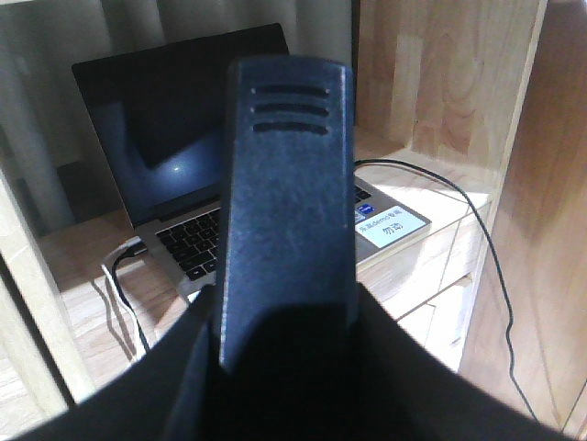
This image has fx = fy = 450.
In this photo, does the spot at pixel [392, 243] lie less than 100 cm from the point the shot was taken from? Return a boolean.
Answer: True
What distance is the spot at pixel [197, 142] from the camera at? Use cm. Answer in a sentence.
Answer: The spot at pixel [197, 142] sits 63.6 cm from the camera.
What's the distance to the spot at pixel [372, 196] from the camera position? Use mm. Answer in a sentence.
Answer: From the viewpoint of this photo, the spot at pixel [372, 196] is 632 mm away.
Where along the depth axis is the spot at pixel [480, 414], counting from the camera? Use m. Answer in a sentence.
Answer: The camera is separated from the spot at pixel [480, 414] by 0.066 m.
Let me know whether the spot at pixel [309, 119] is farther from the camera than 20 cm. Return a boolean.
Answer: False
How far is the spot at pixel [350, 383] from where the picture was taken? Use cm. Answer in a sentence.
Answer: The camera is separated from the spot at pixel [350, 383] by 9.7 cm.
